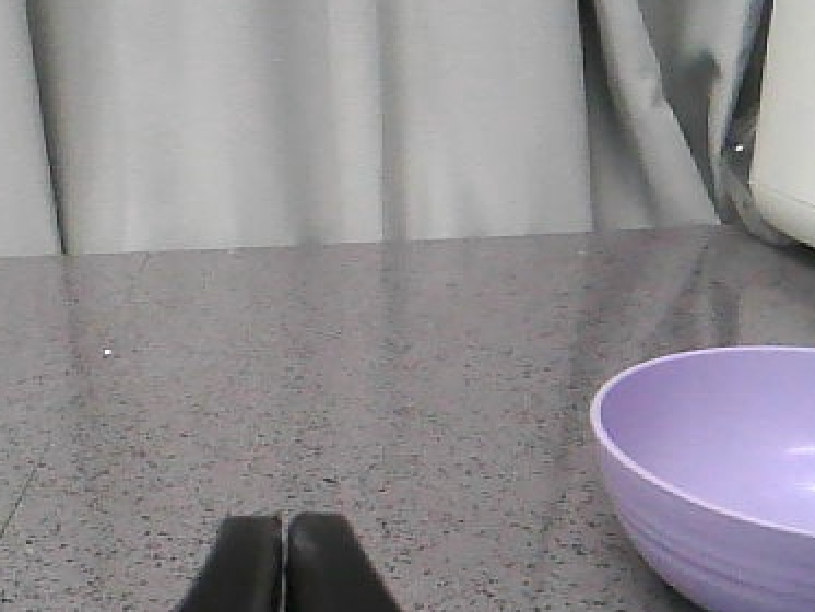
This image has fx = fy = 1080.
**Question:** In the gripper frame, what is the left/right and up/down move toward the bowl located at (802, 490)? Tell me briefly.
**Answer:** Move the gripper 17.6 centimetres right and 11.2 centimetres down.

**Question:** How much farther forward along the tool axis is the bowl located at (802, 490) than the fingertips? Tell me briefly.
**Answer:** 21.6 centimetres or so.

